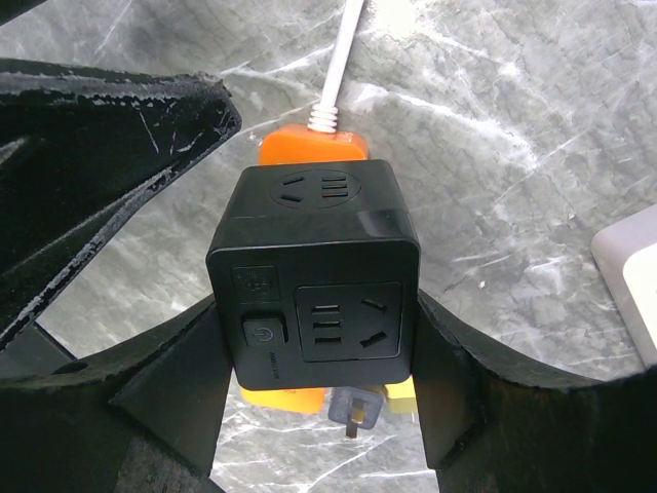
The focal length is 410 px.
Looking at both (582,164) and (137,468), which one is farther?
(582,164)

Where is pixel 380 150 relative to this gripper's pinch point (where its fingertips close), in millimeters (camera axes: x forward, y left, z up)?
(58, -28, 66)

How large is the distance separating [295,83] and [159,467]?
171 millimetres

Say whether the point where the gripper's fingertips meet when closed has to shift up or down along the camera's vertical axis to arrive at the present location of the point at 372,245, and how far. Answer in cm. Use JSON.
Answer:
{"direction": "up", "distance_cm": 1.8}

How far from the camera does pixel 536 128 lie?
0.195 meters

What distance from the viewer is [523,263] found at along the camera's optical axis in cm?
22.2

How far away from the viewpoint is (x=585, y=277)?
0.222m

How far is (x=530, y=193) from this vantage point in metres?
0.207

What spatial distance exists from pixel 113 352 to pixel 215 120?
0.180 feet

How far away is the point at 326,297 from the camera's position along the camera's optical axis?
0.382 ft

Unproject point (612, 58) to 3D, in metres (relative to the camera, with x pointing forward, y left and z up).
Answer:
(0.181, -0.125, 0.084)

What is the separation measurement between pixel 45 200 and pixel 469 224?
0.622ft

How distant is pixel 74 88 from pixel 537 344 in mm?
254

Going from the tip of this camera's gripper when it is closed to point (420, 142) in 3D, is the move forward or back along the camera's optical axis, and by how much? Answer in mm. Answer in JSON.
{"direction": "forward", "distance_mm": 54}

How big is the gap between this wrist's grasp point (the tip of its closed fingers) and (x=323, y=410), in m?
0.157

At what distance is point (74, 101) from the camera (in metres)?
0.065

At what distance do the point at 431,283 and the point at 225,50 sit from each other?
6.45 inches

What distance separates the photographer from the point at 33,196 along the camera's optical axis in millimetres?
73

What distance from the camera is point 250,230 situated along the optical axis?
0.376ft

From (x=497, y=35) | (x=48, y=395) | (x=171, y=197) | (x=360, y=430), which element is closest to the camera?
(x=48, y=395)

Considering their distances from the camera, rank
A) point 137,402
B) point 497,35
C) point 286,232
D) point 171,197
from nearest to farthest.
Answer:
point 137,402 < point 286,232 < point 497,35 < point 171,197

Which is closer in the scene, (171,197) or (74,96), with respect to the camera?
(74,96)

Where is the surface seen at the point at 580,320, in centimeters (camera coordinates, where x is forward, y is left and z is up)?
(23.2, -14.1, -4.4)

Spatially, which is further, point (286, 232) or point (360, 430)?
point (360, 430)

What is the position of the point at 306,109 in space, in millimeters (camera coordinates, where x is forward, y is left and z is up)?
(203, 15, 68)

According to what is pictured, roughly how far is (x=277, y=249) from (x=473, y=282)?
0.507 ft

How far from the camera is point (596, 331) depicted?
0.233 meters
